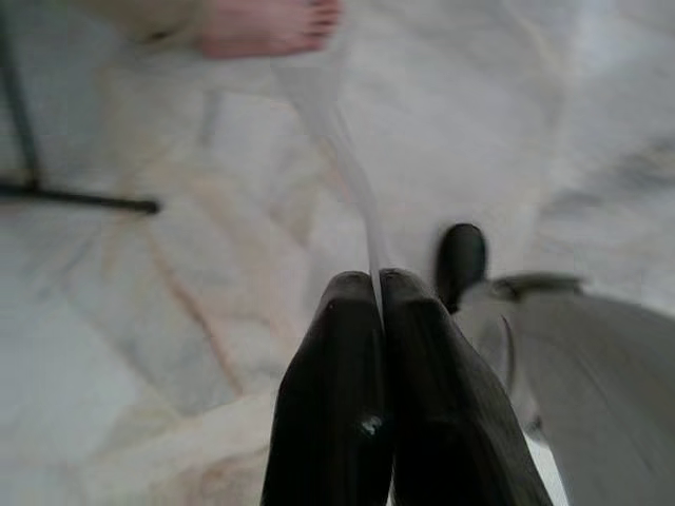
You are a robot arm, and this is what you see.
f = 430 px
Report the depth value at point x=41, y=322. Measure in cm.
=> 78.6
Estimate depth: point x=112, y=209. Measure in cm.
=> 69.9
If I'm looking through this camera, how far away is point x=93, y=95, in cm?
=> 85.3
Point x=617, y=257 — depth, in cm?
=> 61.4
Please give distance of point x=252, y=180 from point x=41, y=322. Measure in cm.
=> 48.1
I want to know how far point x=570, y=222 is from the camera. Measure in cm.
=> 62.1
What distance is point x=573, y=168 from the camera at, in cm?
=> 62.6
